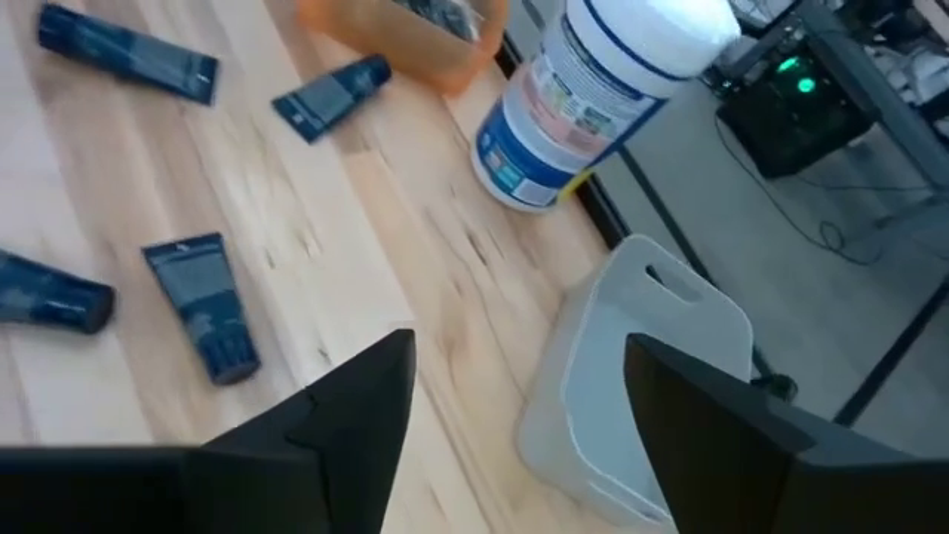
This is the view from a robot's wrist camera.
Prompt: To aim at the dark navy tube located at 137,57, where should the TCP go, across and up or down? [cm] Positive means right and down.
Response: [-24.8, -7.7]

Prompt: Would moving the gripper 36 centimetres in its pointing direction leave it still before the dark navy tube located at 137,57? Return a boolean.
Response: False

